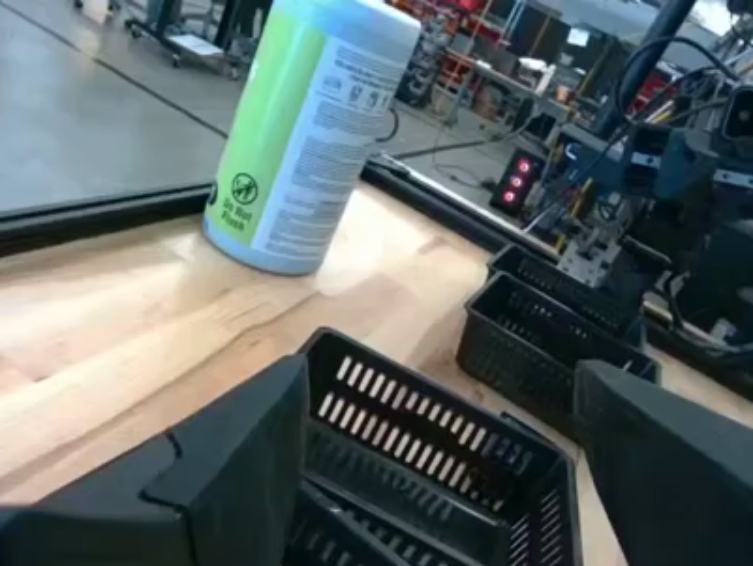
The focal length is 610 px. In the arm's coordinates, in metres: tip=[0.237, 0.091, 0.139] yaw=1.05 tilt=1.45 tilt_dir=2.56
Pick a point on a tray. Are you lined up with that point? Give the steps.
Tray: at (421, 478)
Where the gripper would land if it went straight down: below the picture
Gap right in the picture ~ 0.084 m
Gap up in the picture ~ 0.163 m
Picture right, in the arm's axes = (cos(yaw), sin(yaw)) = (cos(1.05), sin(1.05)) = (0.498, 0.867)
Picture up, in the arm's axes = (-sin(yaw), cos(yaw)) = (-0.867, 0.498)
Move = gap right * picture right + gap up * picture up = 0.084 * (0.498, 0.867) + 0.163 * (-0.867, 0.498) = (-0.099, 0.154) m
Target = tip + move = (0.237, 0.091) + (-0.099, 0.154) = (0.138, 0.245) m
Length of the move = sqrt((-0.099)**2 + 0.154**2) = 0.183 m
Lined up (within 0.02 m)? 0.183 >= 0.02, so no
